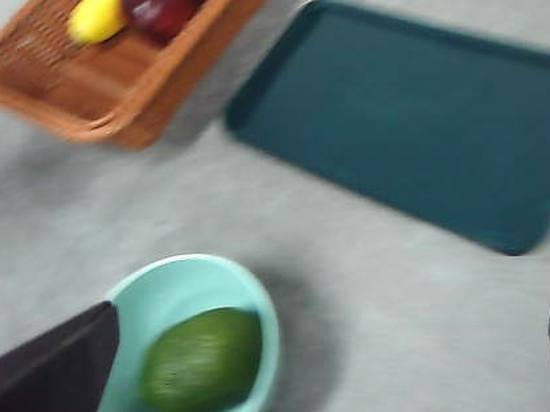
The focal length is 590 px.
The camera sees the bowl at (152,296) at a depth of 38.7 centimetres.
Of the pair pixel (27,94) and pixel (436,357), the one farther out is pixel (27,94).
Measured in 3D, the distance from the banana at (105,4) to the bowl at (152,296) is 29.1 centimetres.
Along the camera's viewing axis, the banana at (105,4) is 54.0 centimetres out.
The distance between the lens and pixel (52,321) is 45.0 centimetres.
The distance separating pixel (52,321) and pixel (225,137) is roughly 18.4 centimetres.
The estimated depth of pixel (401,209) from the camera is 39.4 centimetres.
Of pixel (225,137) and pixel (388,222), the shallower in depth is pixel (388,222).
